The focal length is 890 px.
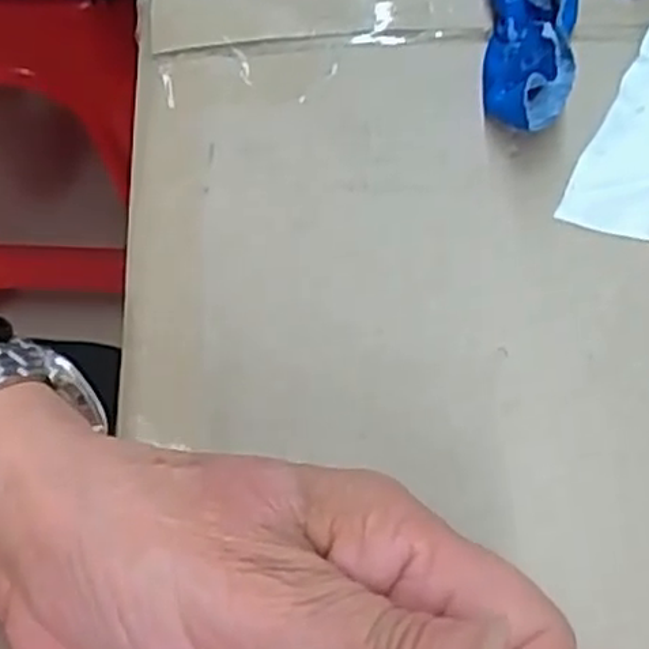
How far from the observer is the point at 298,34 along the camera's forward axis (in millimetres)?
308

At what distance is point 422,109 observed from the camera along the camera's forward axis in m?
0.293

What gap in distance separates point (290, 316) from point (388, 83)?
8.8 cm

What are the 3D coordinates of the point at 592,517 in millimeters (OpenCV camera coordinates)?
(74, 54, 246)

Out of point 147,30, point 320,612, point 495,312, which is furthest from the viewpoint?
point 147,30

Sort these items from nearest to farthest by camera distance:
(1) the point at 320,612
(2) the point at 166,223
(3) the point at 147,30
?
(1) the point at 320,612
(2) the point at 166,223
(3) the point at 147,30

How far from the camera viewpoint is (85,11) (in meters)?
0.638

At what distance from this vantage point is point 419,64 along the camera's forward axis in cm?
30.2

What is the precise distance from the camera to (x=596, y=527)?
9.64 inches

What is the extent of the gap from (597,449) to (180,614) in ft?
0.448

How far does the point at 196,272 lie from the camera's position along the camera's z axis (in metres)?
0.284

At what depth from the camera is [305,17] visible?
0.311 m

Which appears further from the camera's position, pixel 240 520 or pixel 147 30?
pixel 147 30

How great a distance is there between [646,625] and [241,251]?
0.524ft

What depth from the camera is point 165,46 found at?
1.028 ft

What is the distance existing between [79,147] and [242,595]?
103.4 cm

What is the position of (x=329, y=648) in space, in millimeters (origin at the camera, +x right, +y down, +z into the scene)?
(1, 61, 165)

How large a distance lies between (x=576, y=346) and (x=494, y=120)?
80 millimetres

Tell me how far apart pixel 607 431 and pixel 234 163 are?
0.471 feet

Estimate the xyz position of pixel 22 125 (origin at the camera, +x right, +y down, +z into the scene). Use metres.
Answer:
(-0.380, -0.249, 1.133)

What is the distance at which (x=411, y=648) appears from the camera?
16.4cm

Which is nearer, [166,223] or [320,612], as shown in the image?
[320,612]
